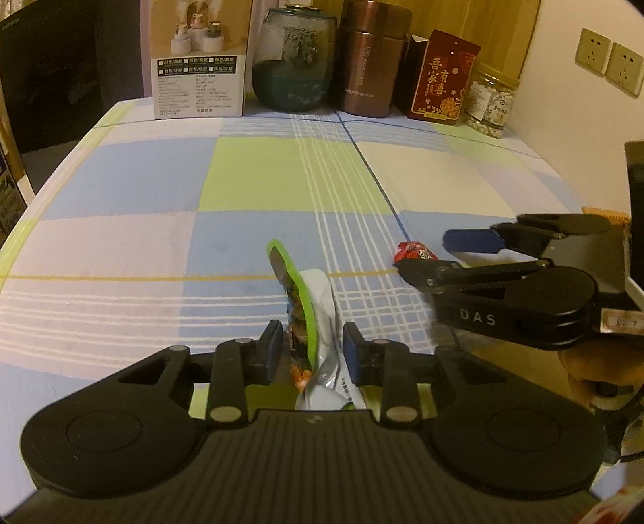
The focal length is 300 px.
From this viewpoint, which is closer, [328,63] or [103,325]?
[103,325]

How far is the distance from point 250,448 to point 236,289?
14.6 cm

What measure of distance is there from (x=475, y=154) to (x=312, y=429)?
0.478m

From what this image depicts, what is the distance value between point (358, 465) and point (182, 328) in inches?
5.76

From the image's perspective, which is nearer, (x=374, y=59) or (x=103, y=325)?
(x=103, y=325)

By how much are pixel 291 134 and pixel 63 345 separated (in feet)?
1.089

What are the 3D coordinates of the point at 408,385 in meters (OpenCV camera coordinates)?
(0.025, 0.035, 0.071)

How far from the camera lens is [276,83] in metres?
0.379

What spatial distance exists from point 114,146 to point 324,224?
28.6 centimetres

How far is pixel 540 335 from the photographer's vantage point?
0.102m

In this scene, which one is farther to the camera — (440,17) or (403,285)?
(440,17)

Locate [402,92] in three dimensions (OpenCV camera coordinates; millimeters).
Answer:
(159, -290, 463)

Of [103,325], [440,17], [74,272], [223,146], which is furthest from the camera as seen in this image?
[440,17]

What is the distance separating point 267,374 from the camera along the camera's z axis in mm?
93

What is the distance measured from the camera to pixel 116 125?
0.343 metres

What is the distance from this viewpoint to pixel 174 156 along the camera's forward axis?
293 mm

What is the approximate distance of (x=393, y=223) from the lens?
10.24 inches

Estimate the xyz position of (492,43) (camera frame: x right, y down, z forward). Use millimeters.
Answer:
(380, -448, 434)

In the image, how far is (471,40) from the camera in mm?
432

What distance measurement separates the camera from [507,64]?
0.469 meters

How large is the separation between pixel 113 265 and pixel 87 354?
0.236 feet

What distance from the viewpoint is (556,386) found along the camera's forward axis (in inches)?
6.10

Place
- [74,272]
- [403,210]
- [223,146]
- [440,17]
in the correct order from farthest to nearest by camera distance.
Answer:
[440,17] > [223,146] > [403,210] > [74,272]
